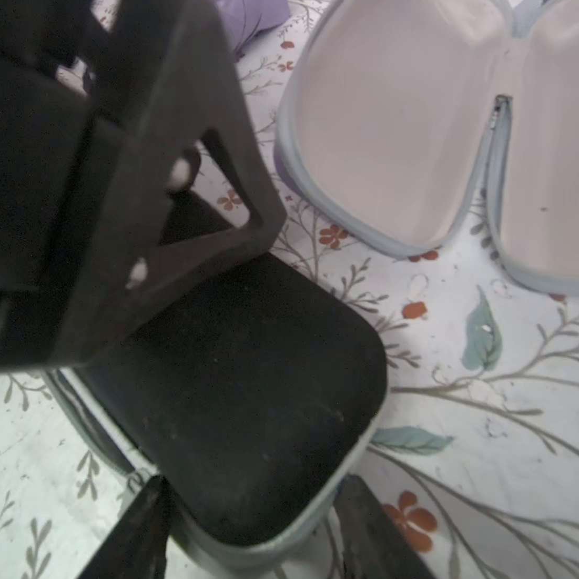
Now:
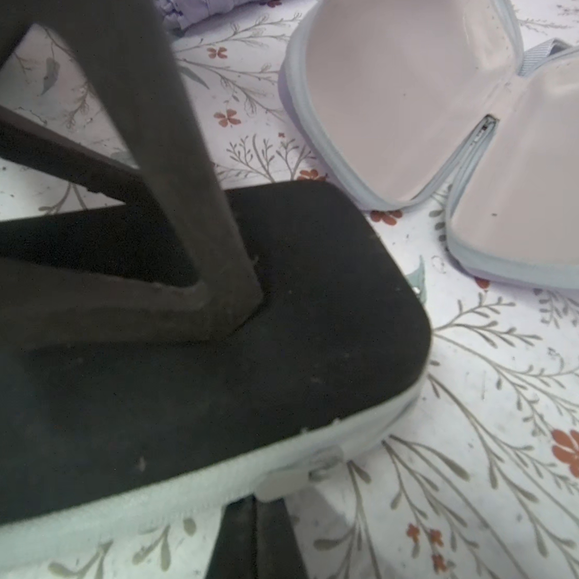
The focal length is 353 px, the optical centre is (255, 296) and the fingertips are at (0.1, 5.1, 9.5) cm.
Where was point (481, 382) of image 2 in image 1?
out of view
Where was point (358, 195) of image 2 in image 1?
[385, 247]
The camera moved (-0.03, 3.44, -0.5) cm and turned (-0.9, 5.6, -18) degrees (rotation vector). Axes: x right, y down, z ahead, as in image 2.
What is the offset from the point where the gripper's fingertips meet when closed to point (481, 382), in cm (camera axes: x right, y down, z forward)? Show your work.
Same point in image 1: out of view, so can't triangulate
Depth by eye ≈ 12.2 cm
Right of the camera ≈ 7.9 cm
Down from the camera ≈ 2.8 cm
From the fingertips = (right, down, depth) − fingertips = (7.9, 2.8, 12.2) − (0.1, 5.1, 9.5) = (7.8, -2.3, 2.7) cm
Between the fingers? no
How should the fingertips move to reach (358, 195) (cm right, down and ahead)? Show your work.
Same point in image 1: (385, 247)
Lens distortion: small
With the camera's turn undone = (385, 247) rotated by (0.9, -5.6, 18) degrees = (357, 279)
Disparity in y = 279 − 195 = 84 px
Pixels from centre = 279 − 296 = -17 px
Depth = (focal length × move down − pixels from centre × move ahead) / disparity = (353 × 3.44 − (-17) × (-0.5)) / 84 = (1214.32 − 8.5) / 84 = 1205.82 / 84 = 14.4 cm
Right of the camera ≈ 4.2 cm
Down from the camera ≈ -3.8 cm
From the fingertips = (right, down, depth) − fingertips = (4.2, -3.8, 14.4) − (0.1, 5.1, 9.5) = (4.1, -8.9, 4.9) cm
Between the fingers? no
